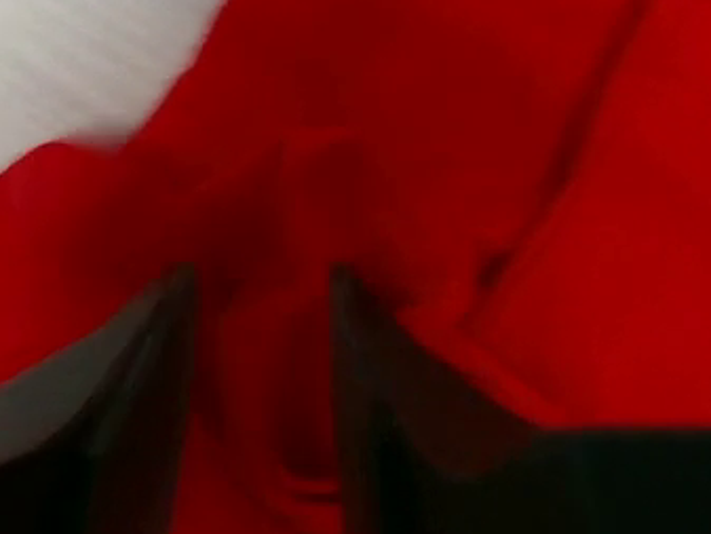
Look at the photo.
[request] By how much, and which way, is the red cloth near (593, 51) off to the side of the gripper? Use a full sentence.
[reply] The lateral offset of the red cloth near (593, 51) from the gripper fingertips is 68 mm to the right.
